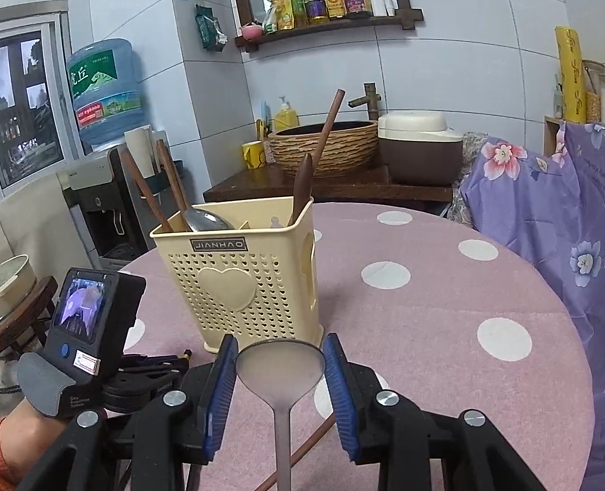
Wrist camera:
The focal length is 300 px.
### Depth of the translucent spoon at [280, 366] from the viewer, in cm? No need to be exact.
12 centimeters

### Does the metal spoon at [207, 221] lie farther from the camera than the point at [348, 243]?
nope

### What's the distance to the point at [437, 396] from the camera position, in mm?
226 millimeters

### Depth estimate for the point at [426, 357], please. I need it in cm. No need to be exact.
27 centimeters

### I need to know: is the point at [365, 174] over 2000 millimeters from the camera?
nope

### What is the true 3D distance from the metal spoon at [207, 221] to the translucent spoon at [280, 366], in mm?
170 millimeters

